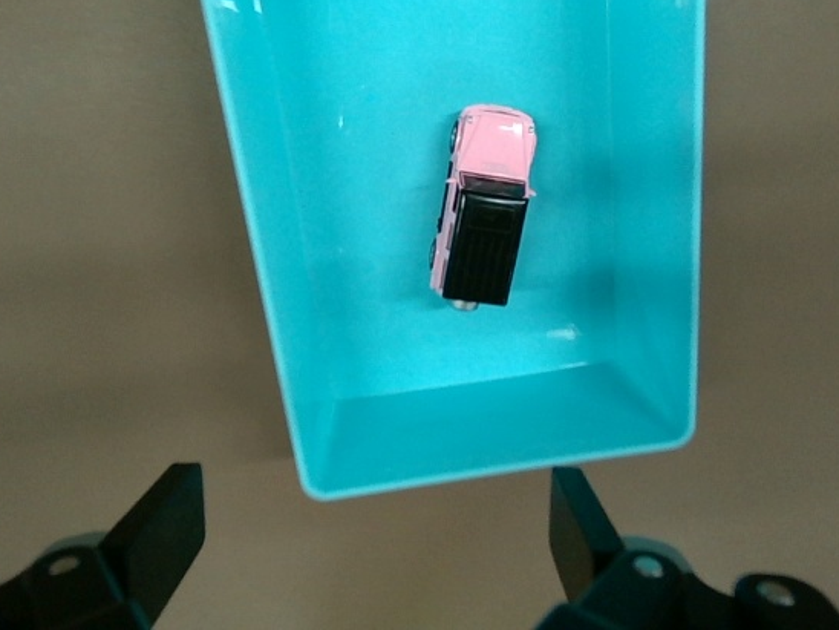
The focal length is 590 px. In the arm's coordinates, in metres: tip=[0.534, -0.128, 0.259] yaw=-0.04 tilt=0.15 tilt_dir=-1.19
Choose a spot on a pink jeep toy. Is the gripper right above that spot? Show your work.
Pink jeep toy: pixel (495, 138)
Going straight down, the gripper lands at: (378, 256)
Offset right in the picture ~ 0.074 m
Offset up in the picture ~ 0.081 m
Picture right, in the arm's axes = (cos(yaw), sin(yaw)) = (cos(-0.04), sin(-0.04)) = (0.999, -0.040)
Picture up, in the arm's axes = (-sin(yaw), cos(yaw)) = (0.040, 0.999)
Move = offset right * picture right + offset up * picture up = 0.074 * (0.999, -0.040) + 0.081 * (0.040, 0.999) = (0.077, 0.078) m
Goal = tip + move = (0.534, -0.128) + (0.077, 0.078) = (0.611, -0.050) m
Distance to move = sqrt(0.077**2 + 0.078**2) = 0.110 m
Lined up (within 0.02 m)? 0.110 >= 0.02, so no
